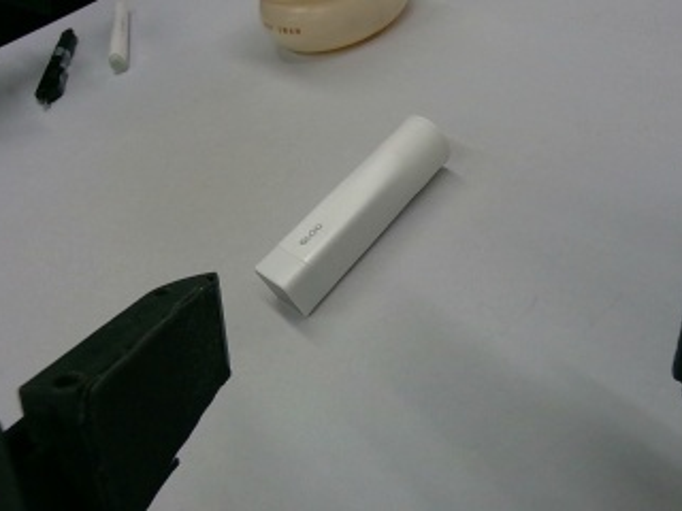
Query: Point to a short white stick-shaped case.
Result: (354, 213)
